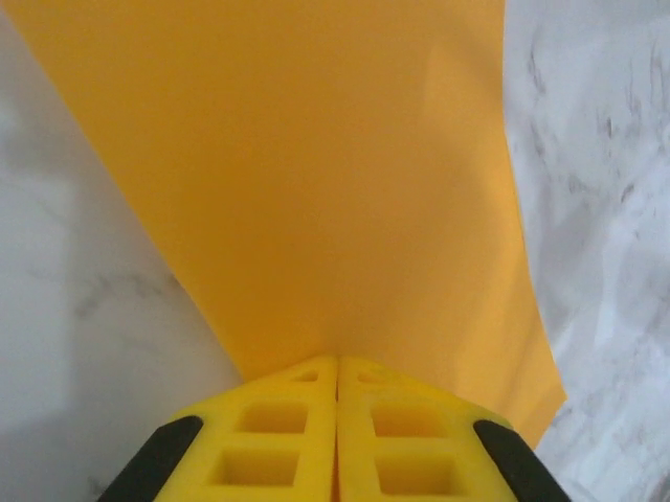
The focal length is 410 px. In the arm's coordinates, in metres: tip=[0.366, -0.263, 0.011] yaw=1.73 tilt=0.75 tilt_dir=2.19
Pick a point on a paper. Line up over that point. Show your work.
Paper: pixel (306, 152)
Where the gripper would land: (336, 375)
Offset right in the image ≈ -0.008 m
Offset up in the image ≈ 0.050 m
Image right, in the arm's axes = (cos(yaw), sin(yaw)) = (cos(1.73), sin(1.73)) = (-0.159, 0.987)
Image up, in the arm's axes = (-sin(yaw), cos(yaw)) = (-0.987, -0.159)
Move = offset right · image right + offset up · image up = -0.008 · (-0.159, 0.987) + 0.050 · (-0.987, -0.159) = (-0.048, -0.016) m
Goal = tip + move = (0.366, -0.263) + (-0.048, -0.016) = (0.318, -0.279) m
Length of the move = √((-0.048)² + (-0.016)²) = 0.051 m
Lined up already (within 0.02 m)? 0.051 ≥ 0.02, so no
